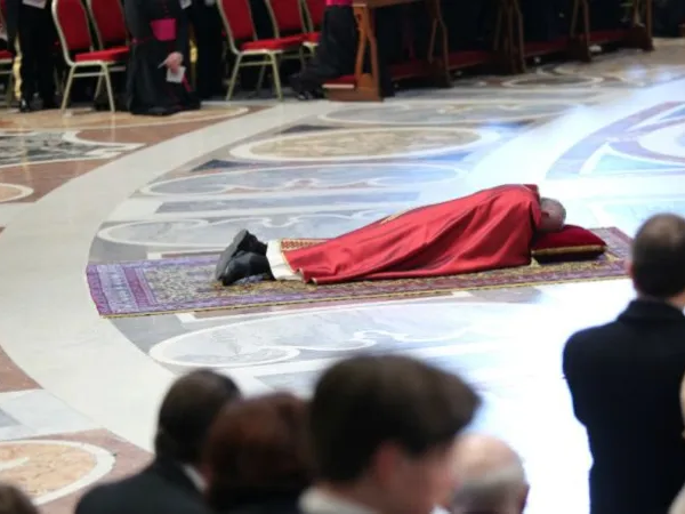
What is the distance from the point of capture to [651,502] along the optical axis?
192 inches

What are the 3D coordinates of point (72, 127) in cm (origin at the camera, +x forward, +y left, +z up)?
(2123, 218, 105)

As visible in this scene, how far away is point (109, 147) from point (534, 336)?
9.82m

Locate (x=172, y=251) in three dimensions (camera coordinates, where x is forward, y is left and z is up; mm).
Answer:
(12606, 813, 25)

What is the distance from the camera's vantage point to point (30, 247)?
13.2m

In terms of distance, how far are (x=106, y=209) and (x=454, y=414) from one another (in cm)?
1190

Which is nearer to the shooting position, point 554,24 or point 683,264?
point 683,264

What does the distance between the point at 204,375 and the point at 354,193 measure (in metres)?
11.1

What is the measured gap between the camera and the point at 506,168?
15.8 metres

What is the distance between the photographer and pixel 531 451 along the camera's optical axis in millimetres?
7461

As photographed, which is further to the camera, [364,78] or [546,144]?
[364,78]

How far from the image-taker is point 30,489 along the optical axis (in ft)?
23.6

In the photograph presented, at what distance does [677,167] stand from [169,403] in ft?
38.7

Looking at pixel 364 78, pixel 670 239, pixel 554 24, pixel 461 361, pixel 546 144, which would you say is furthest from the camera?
pixel 554 24

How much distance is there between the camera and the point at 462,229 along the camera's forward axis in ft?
37.3

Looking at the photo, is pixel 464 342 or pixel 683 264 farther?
pixel 464 342

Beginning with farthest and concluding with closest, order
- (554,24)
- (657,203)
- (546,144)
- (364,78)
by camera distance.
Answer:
(554,24)
(364,78)
(546,144)
(657,203)

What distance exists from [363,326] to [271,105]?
1242cm

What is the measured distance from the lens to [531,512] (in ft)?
22.0

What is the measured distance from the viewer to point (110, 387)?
348 inches

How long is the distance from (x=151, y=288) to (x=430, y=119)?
8.72 meters

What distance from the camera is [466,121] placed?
19.3 m

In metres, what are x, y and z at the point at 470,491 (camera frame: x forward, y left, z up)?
(3.93, -0.19, -0.35)
